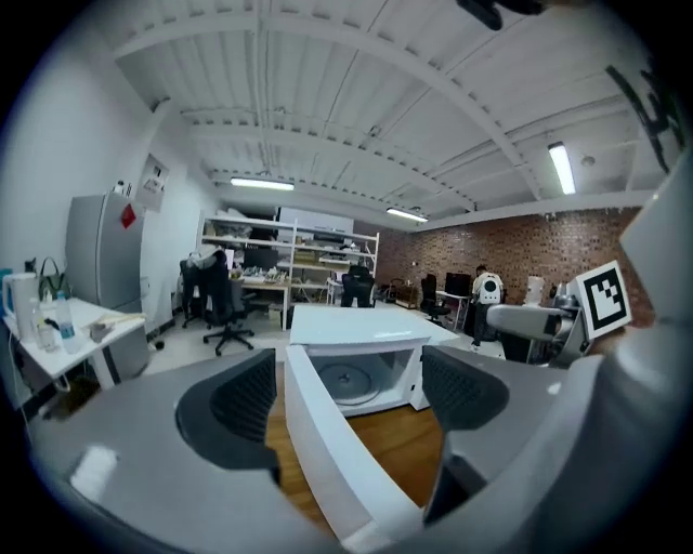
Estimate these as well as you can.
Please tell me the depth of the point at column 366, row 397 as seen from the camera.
It's about 43.0 centimeters away.
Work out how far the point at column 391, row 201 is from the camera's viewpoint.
Its depth is about 403.0 centimeters.
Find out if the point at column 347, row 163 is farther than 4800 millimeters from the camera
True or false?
False.
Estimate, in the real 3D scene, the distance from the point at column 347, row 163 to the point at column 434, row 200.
It comes to 222.8 centimeters.
